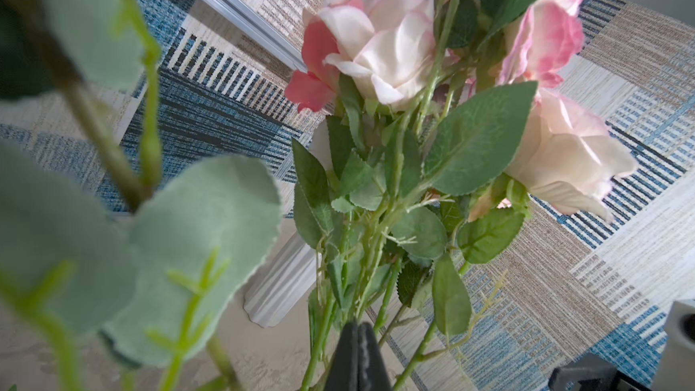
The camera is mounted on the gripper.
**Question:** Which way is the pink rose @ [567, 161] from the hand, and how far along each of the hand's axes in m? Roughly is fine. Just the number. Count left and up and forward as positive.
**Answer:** (-0.11, +0.03, +0.07)

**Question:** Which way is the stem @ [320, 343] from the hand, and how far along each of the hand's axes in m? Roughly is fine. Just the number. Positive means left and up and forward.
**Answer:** (+0.03, -0.08, +0.05)

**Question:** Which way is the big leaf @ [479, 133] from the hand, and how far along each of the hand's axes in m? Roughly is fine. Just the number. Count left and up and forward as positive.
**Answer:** (-0.05, +0.06, +0.05)

